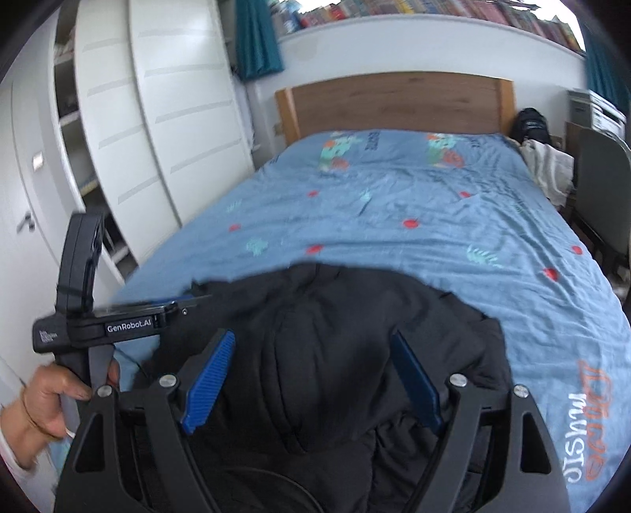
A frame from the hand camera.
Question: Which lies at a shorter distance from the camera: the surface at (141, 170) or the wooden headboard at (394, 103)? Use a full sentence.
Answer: Of the surface at (141, 170) and the wooden headboard at (394, 103), nearest the camera position is the surface at (141, 170).

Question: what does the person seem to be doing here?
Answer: they seem to be using a hand-held gripper to handle a dark piece of clothing or fabric on a bed.

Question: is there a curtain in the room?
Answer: yes, there is

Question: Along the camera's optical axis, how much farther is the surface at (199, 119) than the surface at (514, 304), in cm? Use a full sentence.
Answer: The camera's distance to the surface at (199, 119) is greater than its distance to the surface at (514, 304) by 84.3 cm.

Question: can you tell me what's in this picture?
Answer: a bedroom seen from a hand-held gripper with blue pads, with a bundle of black fabric on a bed with blue patterned bedding, white wardrobe doors on the left and a shelf of books up high at the back.

